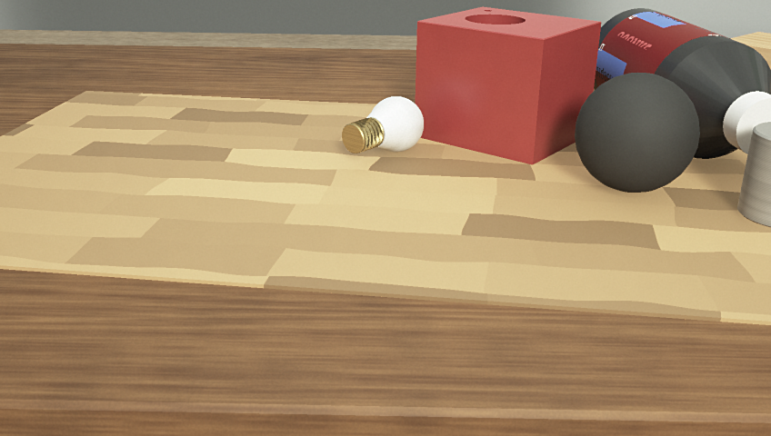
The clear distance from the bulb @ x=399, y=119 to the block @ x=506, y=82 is 13 millimetres.
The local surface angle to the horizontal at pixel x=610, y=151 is 88 deg.
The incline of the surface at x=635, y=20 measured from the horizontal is 25 deg.
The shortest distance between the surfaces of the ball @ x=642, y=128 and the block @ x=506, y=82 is 26 millimetres.
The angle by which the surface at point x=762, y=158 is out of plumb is 0 deg.
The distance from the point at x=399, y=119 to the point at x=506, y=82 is 61 millimetres.
